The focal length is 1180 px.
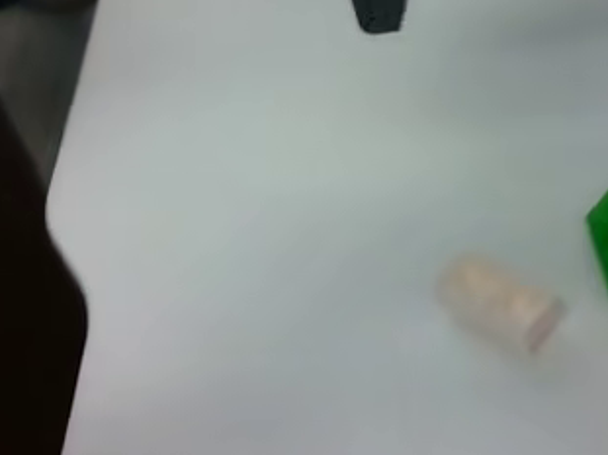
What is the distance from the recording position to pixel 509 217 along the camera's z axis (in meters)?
0.360

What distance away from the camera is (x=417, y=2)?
0.441 m

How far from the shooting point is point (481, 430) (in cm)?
31.1

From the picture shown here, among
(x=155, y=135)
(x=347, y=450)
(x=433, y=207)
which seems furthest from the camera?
(x=155, y=135)

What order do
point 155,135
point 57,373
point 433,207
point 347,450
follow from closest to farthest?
point 347,450 → point 433,207 → point 155,135 → point 57,373

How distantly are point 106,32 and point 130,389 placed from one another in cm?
17.7

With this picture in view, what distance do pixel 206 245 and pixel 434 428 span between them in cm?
10.4

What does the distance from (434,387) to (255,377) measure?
0.052 m

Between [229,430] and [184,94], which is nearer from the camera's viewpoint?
[229,430]

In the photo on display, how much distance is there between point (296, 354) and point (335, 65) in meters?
0.128

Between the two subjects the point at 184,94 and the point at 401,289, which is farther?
the point at 184,94

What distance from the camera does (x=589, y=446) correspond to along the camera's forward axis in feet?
0.990

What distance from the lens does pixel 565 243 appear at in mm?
348

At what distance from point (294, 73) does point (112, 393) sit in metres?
0.142

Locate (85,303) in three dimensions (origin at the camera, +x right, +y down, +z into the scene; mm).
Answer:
(-68, 24, 374)

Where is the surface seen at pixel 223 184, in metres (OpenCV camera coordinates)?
(-0.027, -0.014, 0.397)

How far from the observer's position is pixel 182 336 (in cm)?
35.5

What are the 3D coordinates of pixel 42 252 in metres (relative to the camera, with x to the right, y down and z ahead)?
(-0.198, 0.019, 0.919)

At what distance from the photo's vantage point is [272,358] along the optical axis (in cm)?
34.2

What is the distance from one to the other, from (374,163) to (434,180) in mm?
23

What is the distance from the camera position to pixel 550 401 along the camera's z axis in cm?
31.3

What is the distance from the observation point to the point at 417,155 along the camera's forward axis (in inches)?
15.21

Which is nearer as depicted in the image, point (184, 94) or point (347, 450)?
point (347, 450)
